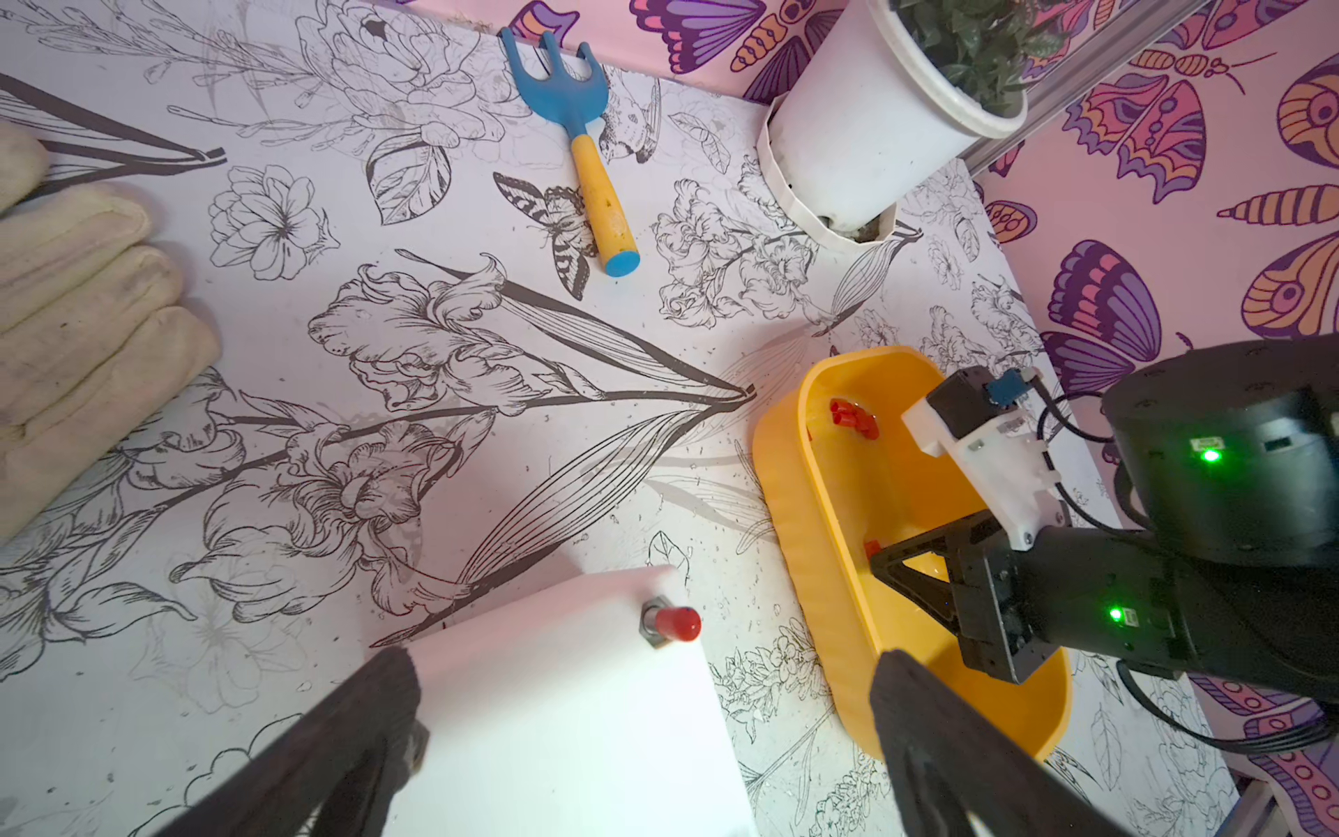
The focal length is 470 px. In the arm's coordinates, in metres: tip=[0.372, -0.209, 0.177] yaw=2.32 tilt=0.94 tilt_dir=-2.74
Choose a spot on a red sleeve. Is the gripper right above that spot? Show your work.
Red sleeve: at (670, 622)
Spot straight below the gripper: (569, 659)
Gap right in the image ≈ 0.027 m
Gap up in the image ≈ 0.009 m
Image right, in the arm's axes = (cos(yaw), sin(yaw)) = (cos(2.32), sin(2.32)) = (-0.681, 0.732)
Image up, in the arm's axes = (-sin(yaw), cos(yaw)) = (-0.732, -0.681)
Move = gap right × image right + gap up × image up = 0.027 × (-0.681, 0.732) + 0.009 × (-0.732, -0.681) = (-0.025, 0.014) m
New position = tip + move = (0.372, -0.209) + (-0.025, 0.014) = (0.347, -0.195) m
Distance to move = √((-0.025)² + 0.014²) = 0.029 m
Lined up (within 0.02 m)? 0.029 ≥ 0.02, so no
